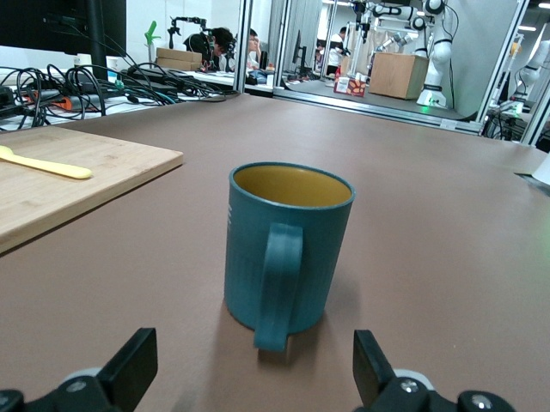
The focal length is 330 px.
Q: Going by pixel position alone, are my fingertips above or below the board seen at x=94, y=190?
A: below
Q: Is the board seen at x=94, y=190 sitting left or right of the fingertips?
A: left
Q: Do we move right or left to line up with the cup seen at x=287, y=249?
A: right
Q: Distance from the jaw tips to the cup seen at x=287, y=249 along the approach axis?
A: 0.9 cm
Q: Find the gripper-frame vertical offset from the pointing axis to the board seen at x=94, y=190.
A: up by 6.6 cm
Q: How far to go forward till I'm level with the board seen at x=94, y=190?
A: 18.6 cm
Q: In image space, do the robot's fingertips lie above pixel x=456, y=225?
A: no
